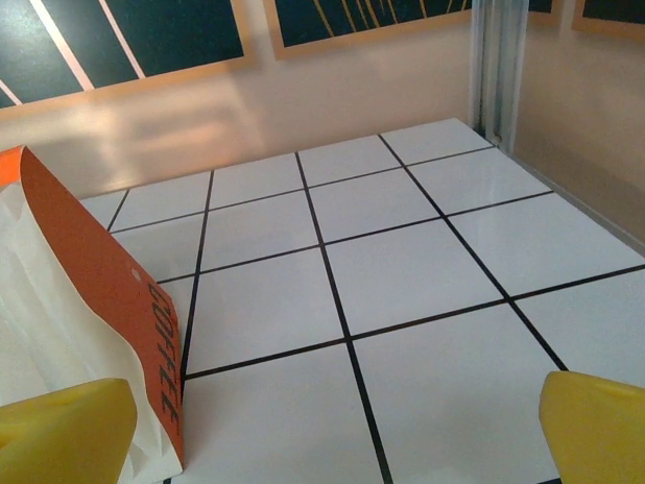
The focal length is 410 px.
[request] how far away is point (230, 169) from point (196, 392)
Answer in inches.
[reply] 11.7 in
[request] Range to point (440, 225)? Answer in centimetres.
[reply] 32.1 cm
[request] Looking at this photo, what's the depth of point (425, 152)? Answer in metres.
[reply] 0.428 m
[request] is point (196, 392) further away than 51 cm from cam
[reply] No
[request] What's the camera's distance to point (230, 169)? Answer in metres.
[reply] 0.474 m
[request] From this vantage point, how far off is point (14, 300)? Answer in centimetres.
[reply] 16.4 cm
